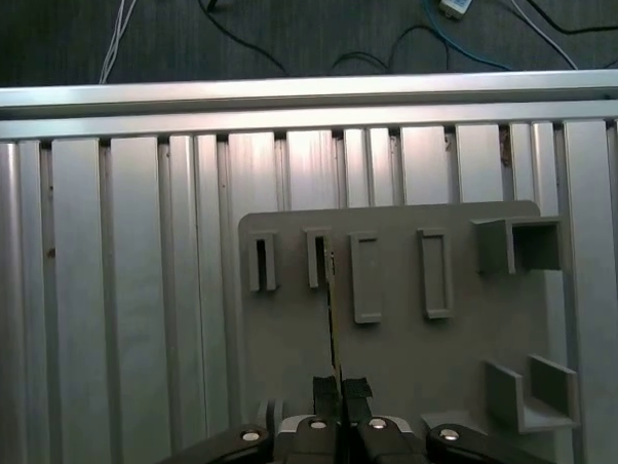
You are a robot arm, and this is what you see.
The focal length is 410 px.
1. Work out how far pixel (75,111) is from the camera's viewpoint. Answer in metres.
0.281
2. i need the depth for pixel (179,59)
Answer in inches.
44.5
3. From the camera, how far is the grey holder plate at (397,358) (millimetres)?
269
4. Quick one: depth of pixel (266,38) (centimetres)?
114.1
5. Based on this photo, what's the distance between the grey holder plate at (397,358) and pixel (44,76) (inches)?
50.2
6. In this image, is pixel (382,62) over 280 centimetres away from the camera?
No
